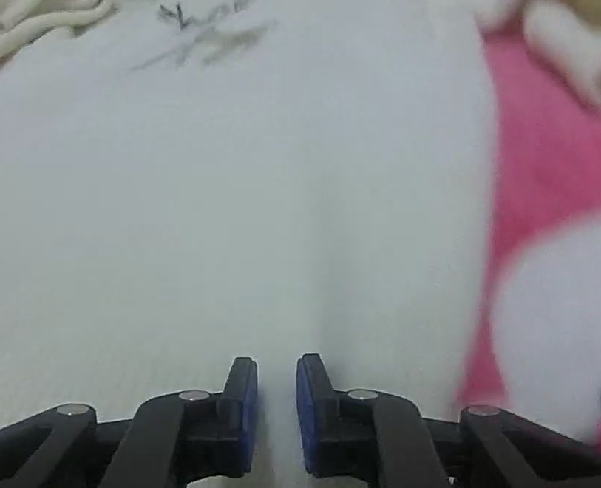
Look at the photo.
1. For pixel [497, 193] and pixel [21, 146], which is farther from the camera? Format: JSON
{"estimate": "pixel [21, 146]"}
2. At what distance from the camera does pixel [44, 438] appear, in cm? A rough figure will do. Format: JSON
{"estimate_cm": 8}
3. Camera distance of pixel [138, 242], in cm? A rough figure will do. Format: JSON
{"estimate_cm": 21}
